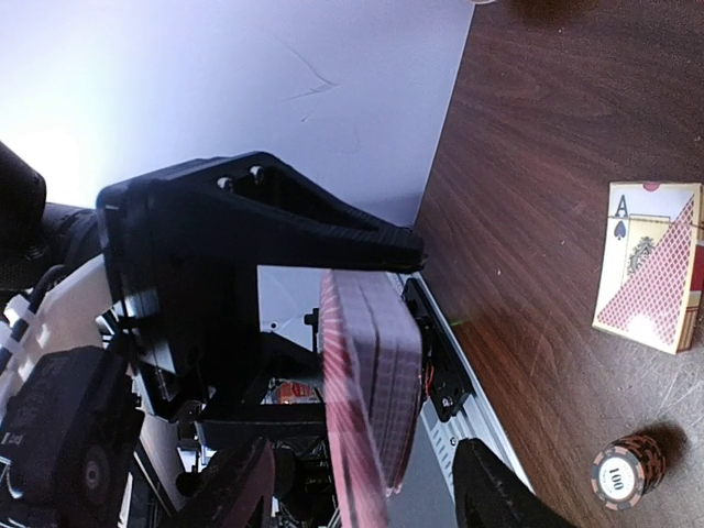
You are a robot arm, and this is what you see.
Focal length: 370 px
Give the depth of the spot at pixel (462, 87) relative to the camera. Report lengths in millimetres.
407
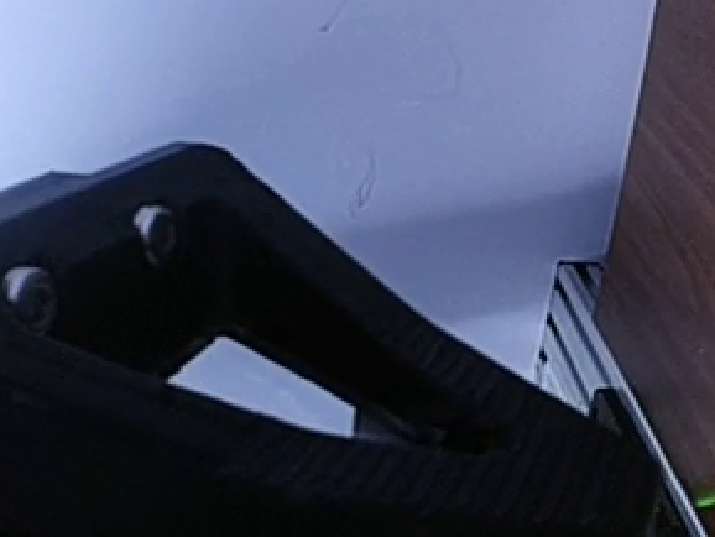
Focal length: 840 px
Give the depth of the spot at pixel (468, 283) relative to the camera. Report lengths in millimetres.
574
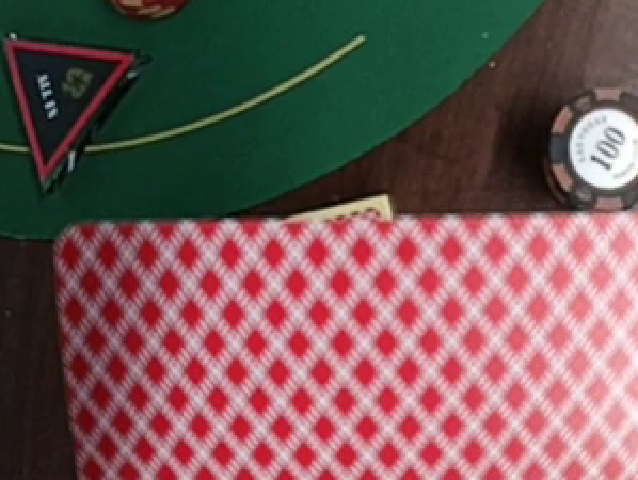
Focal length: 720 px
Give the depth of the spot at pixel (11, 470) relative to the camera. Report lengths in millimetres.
298
